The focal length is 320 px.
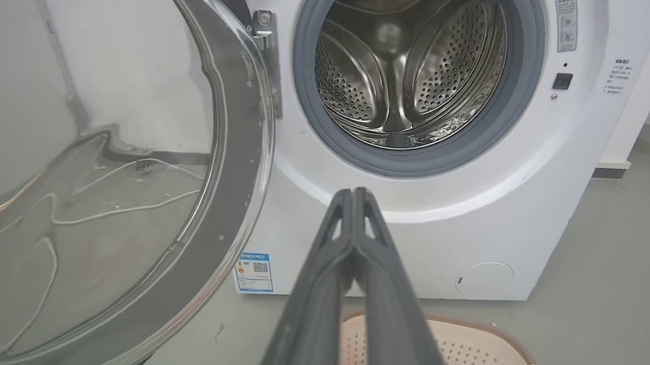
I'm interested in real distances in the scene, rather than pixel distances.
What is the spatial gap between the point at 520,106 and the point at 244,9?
38.9 cm

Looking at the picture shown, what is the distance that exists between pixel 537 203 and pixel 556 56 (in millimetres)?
235

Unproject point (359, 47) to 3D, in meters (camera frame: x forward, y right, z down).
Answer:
(0.767, 0.082, -0.327)

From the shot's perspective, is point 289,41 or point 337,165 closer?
point 289,41

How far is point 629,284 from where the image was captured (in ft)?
2.248

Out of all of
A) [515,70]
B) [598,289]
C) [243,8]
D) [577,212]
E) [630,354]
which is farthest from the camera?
[577,212]

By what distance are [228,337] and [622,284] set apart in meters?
0.902

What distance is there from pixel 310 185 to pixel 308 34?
0.744ft

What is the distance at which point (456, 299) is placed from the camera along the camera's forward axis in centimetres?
64.4

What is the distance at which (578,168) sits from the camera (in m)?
0.460

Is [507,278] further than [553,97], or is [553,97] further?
[507,278]

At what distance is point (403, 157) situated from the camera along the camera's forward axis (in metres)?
0.515

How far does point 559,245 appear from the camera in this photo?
0.801 meters

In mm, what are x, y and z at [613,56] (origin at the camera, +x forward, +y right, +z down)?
(370, 376, -166)

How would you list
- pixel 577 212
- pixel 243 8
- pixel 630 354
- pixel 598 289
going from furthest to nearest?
pixel 577 212 > pixel 598 289 > pixel 630 354 > pixel 243 8

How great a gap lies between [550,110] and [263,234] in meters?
0.499

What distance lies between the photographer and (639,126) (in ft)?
3.259

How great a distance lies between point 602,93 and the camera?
39.7cm

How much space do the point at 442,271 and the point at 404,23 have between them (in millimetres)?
567

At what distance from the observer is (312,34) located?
417 mm

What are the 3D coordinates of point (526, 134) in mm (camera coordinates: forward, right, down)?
(459, 307, -74)

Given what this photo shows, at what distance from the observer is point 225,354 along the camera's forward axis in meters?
0.599
